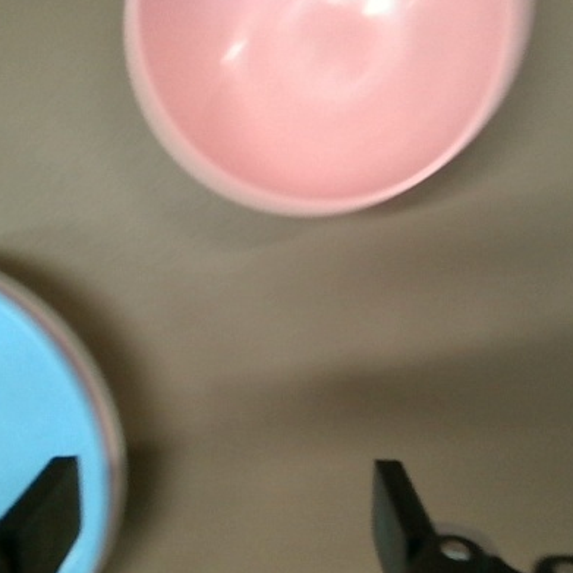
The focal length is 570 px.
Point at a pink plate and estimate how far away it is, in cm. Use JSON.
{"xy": [318, 59], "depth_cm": 24.1}
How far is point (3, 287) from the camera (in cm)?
25.4
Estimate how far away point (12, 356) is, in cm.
26.5
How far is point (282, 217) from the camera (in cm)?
25.6
